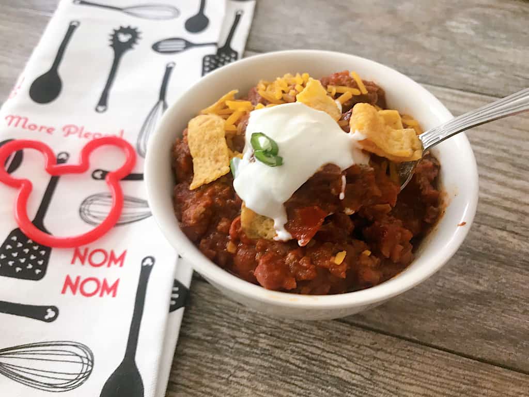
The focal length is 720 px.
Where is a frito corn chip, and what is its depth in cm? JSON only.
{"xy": [207, 149], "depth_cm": 30.3}
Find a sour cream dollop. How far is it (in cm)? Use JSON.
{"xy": [298, 156], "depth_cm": 27.6}
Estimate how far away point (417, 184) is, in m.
0.31
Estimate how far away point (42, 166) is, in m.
0.36
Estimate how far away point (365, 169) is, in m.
0.28
